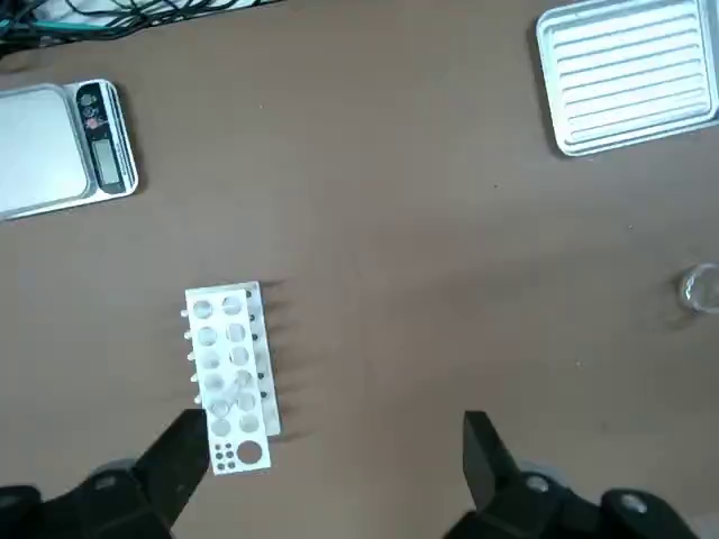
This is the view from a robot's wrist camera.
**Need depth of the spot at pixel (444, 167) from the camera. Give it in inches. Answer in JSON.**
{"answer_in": 24}

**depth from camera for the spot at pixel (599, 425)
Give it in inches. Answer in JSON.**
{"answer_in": 26}

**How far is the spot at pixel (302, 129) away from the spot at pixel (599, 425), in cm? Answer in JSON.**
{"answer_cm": 61}

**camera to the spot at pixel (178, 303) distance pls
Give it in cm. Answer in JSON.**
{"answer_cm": 60}

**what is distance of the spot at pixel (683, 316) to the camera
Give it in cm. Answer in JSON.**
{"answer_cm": 64}

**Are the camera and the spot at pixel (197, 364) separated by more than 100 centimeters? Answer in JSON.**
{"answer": false}

